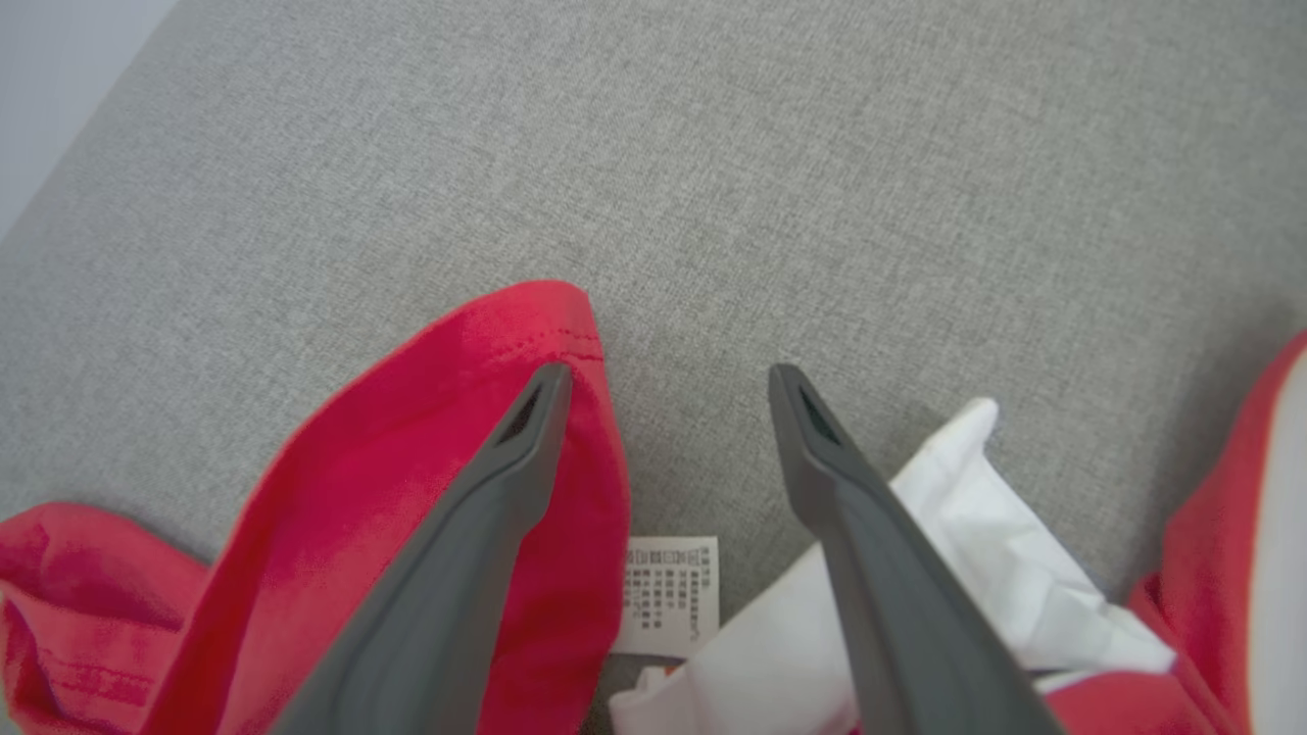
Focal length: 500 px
Looking at the white printed care label, how wide is it? 2.1 cm
Report the depth value at the white printed care label. 11.0 cm
